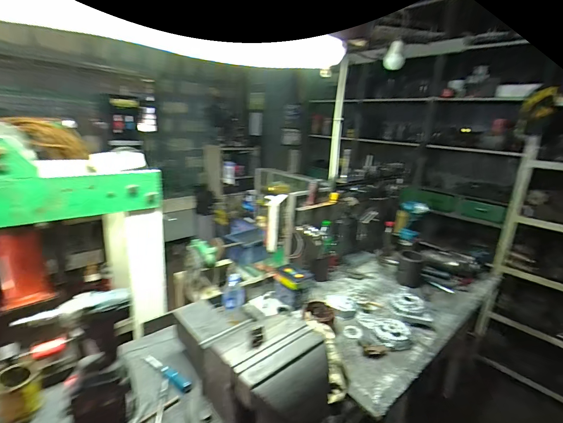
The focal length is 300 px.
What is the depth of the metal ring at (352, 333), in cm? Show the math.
Endpoints: (342, 332), (362, 332)
Physical span ≈ 6.8 cm
Apparent span = 362 - 342 = 20 px
Depth = focal length · physical span / apparent span = 300 · 6.8 / 20 = 102.0 cm
